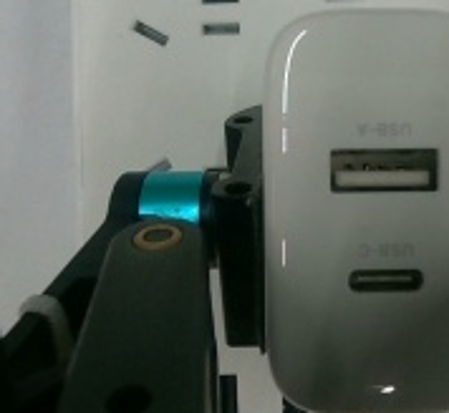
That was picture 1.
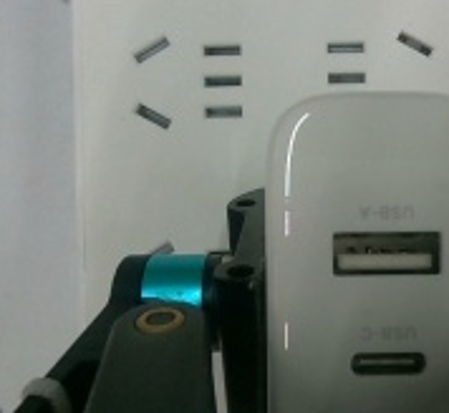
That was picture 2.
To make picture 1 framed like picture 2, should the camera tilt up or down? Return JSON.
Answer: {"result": "up"}
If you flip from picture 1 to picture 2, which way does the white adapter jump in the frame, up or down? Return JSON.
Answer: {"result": "down"}
